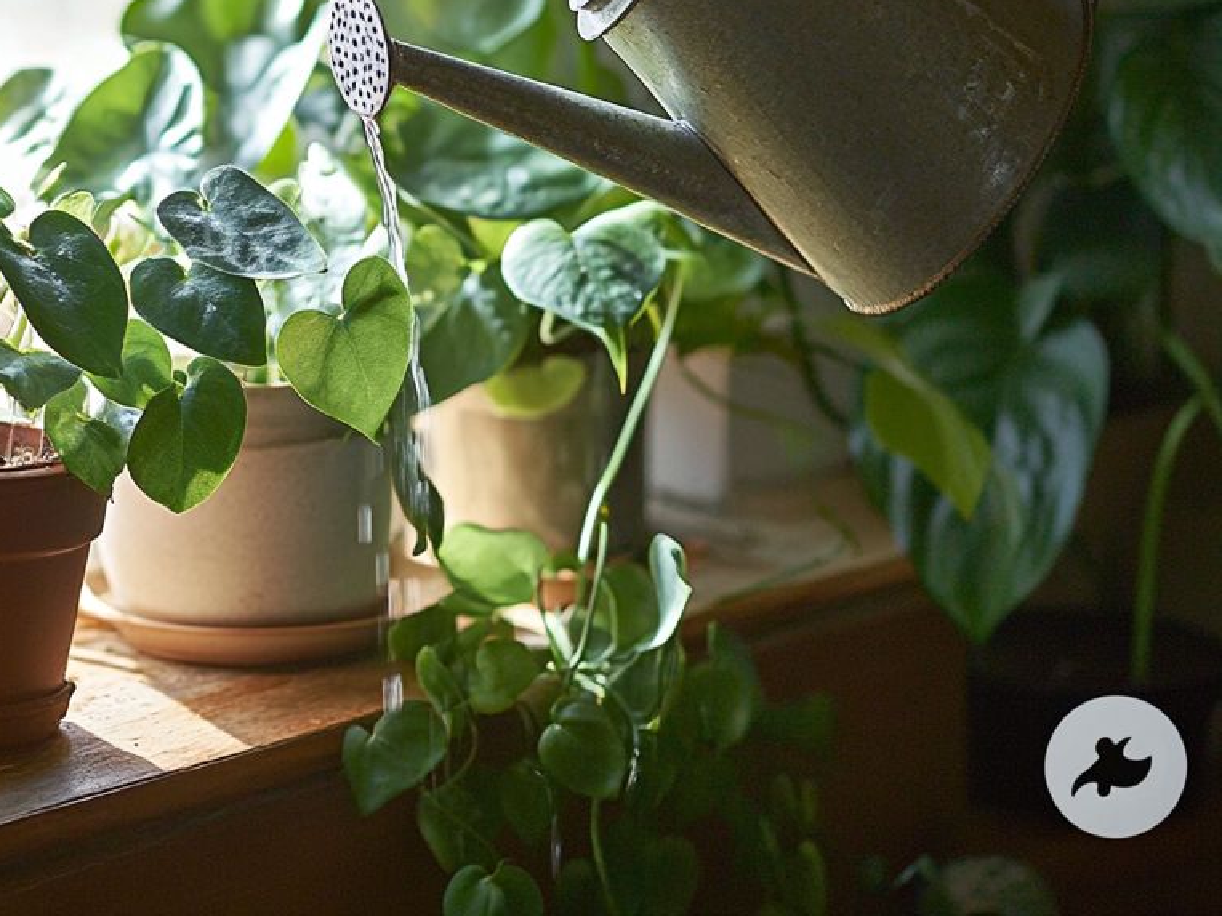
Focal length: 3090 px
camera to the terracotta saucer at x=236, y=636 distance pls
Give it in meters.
1.46 m

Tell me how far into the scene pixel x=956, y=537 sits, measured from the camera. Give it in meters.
1.62 m

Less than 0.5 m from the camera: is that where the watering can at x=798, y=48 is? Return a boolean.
false

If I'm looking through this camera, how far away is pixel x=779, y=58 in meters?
1.18 m

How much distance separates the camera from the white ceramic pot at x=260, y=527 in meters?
1.46 m

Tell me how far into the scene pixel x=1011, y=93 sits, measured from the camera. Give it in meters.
1.19 m

